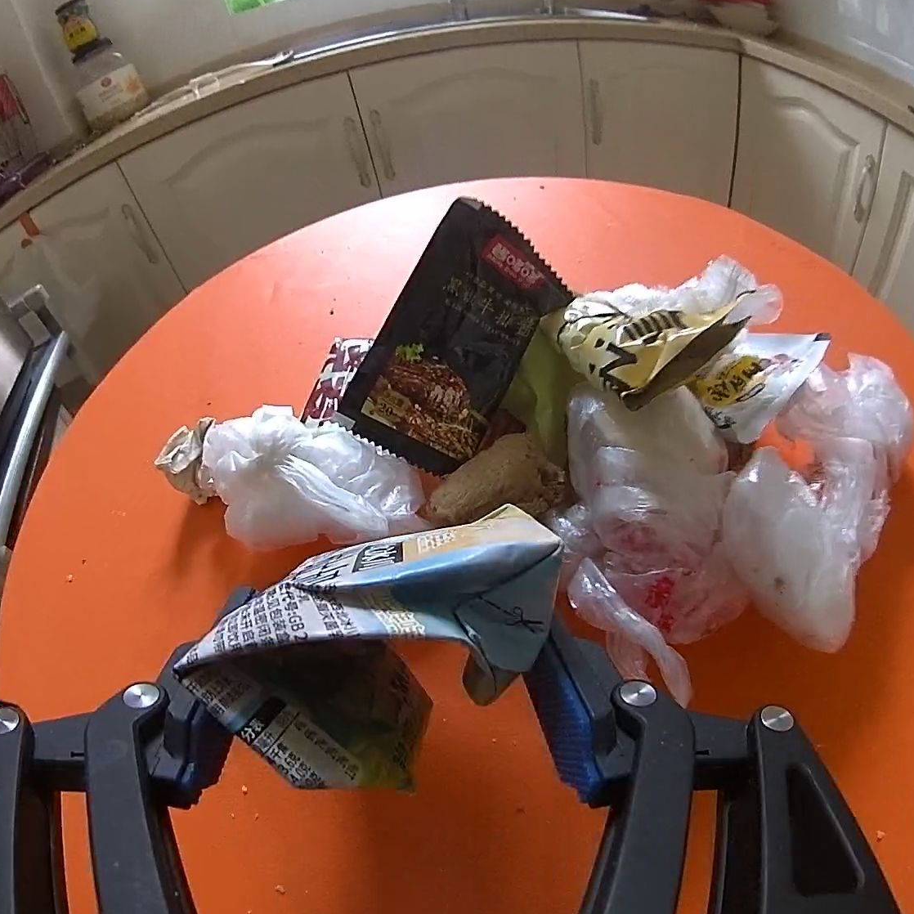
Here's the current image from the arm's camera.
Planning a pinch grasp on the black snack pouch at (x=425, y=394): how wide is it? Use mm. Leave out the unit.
45
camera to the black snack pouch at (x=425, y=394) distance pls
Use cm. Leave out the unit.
16.5
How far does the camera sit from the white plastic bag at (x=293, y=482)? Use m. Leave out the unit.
0.165
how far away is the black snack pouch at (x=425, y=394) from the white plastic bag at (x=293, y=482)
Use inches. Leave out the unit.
2.1
